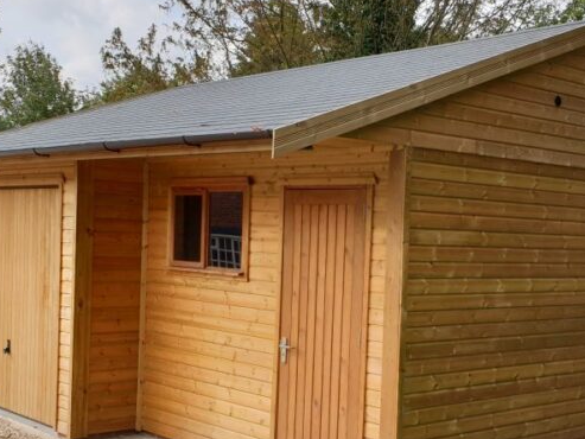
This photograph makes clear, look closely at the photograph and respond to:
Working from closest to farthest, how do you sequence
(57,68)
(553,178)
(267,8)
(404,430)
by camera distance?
(404,430)
(553,178)
(267,8)
(57,68)

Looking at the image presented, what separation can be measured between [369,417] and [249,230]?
2012 millimetres

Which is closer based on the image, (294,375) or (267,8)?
(294,375)

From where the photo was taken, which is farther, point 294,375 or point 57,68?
point 57,68

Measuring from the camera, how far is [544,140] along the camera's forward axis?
6669 millimetres

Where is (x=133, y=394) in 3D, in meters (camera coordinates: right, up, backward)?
(-1.49, -1.65, -8.28)

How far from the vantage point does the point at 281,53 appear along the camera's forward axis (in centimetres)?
2196

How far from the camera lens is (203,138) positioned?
5800mm

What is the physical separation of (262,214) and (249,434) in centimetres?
179

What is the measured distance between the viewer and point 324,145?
6.21 meters

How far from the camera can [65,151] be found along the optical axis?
24.4 ft

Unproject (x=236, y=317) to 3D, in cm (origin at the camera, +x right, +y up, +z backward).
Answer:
(-46, -81, -728)

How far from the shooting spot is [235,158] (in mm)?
7367

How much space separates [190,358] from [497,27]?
16646 millimetres

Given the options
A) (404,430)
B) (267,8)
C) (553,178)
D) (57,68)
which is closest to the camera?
(404,430)

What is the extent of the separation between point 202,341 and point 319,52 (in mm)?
15174

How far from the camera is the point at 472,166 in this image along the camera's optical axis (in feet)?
20.2

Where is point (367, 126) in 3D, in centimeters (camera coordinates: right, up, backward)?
(47, 57, -545)

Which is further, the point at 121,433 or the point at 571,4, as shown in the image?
the point at 571,4

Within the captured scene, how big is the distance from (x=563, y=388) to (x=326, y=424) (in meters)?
2.04

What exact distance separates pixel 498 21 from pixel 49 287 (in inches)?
657

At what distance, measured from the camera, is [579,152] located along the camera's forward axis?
6.97 metres

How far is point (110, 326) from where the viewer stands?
320 inches
